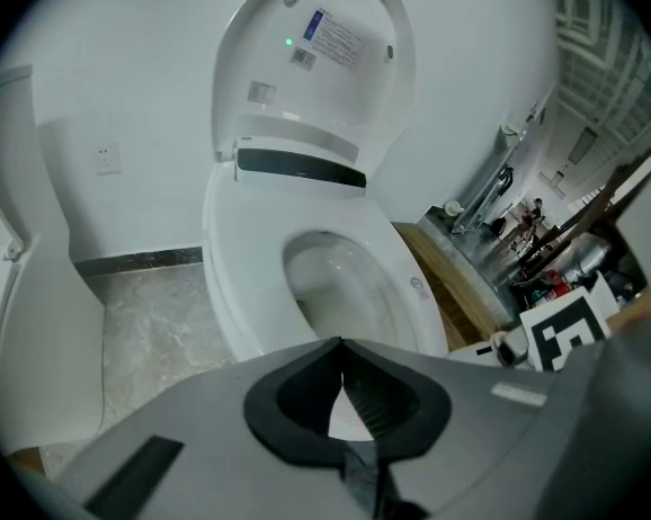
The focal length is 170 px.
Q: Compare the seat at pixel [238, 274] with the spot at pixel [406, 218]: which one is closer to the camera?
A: Should be the seat at pixel [238, 274].
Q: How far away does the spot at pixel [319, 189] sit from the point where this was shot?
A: The depth is 33.1 centimetres.
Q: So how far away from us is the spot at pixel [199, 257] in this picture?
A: Somewhere near 61.3 centimetres.
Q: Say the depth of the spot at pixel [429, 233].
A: 116.3 centimetres.
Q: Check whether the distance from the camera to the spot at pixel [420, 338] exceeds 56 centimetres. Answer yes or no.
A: no
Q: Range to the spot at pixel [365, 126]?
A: Estimated at 37.0 centimetres.
